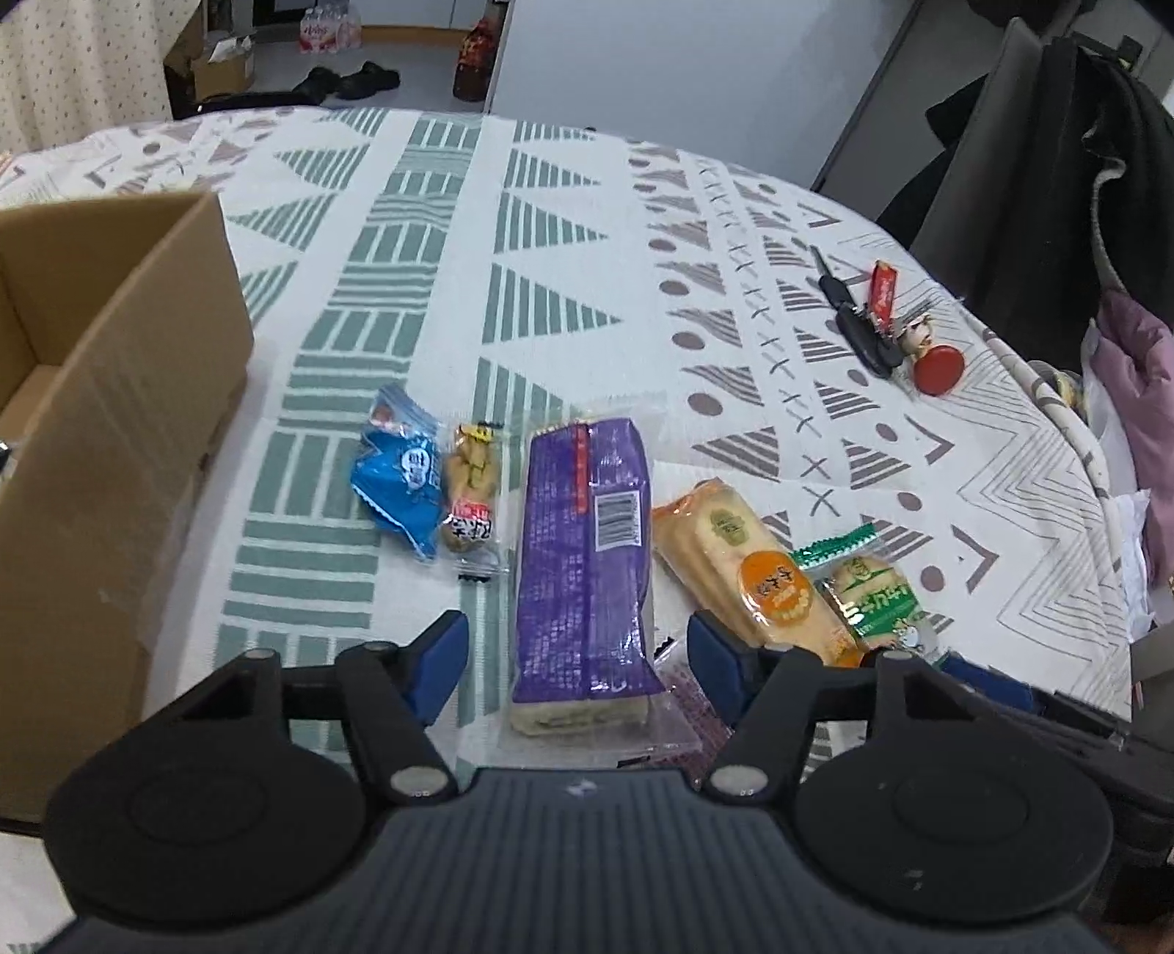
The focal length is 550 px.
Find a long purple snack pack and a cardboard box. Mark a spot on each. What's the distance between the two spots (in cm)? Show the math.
Long purple snack pack: pixel (588, 498), depth ≈ 18.7 cm
Cardboard box: pixel (124, 319), depth ≈ 10.5 cm
Gap in the image plane ≈ 13.8 cm
Depth gap = 18.7 - 10.5 = 8.2 cm
Total distance = √(gap in the image plane² + depth gap²) = √(13.8² + 8.2²) = 16.1 cm
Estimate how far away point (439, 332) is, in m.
0.25
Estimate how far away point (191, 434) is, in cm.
15.8
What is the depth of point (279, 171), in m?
0.32
